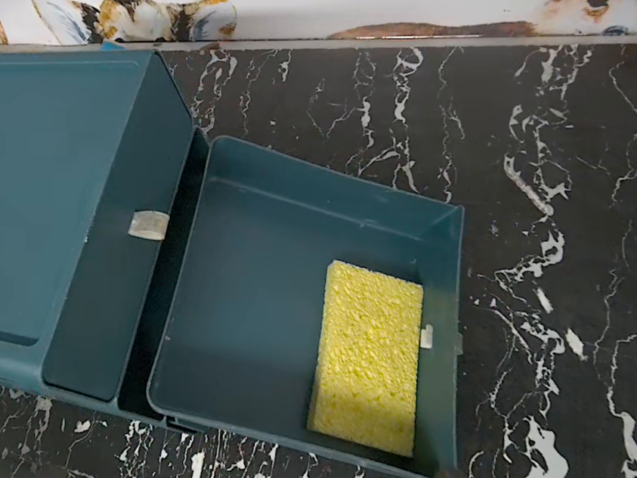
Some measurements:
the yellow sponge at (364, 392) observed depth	14.8in
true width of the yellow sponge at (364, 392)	3.0in
